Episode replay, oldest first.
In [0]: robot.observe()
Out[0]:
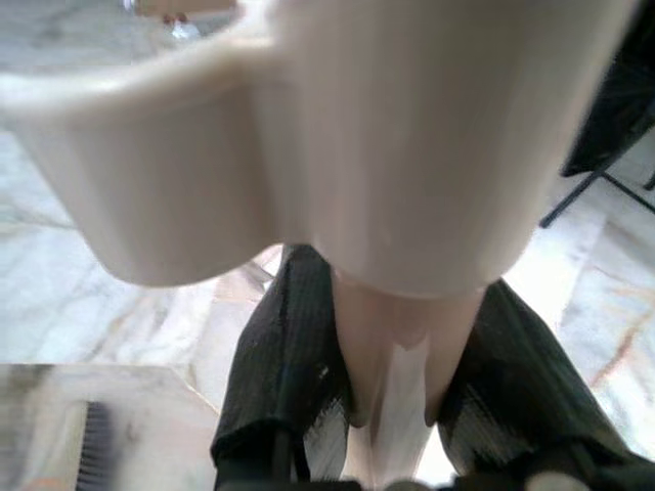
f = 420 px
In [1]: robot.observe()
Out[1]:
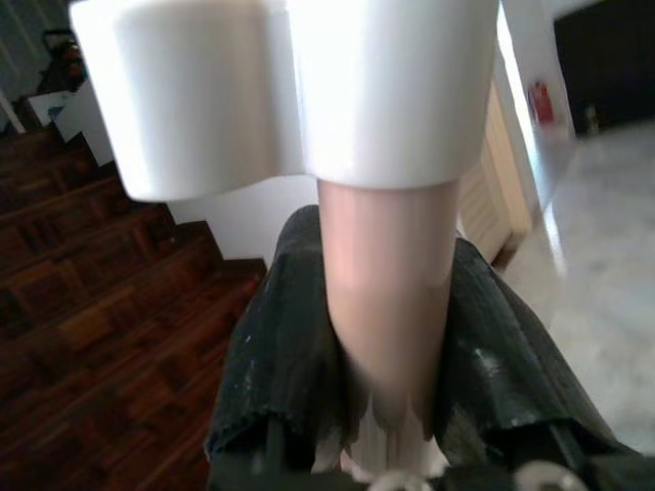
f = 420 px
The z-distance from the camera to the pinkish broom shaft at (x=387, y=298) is 5.4 centimeters.
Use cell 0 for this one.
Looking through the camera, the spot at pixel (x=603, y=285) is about 99.0 centimeters away.
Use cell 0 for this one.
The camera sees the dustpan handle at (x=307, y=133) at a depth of 5.5 centimeters.
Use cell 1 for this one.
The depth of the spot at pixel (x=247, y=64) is 6.3 centimeters.
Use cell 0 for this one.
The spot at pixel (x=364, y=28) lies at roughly 4.5 centimeters from the camera.
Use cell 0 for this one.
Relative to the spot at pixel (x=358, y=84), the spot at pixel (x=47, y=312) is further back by 84.3 centimeters.
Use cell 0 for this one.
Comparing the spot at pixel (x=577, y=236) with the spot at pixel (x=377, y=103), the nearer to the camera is the spot at pixel (x=377, y=103).
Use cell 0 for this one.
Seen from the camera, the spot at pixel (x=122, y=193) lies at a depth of 6.0 centimeters.
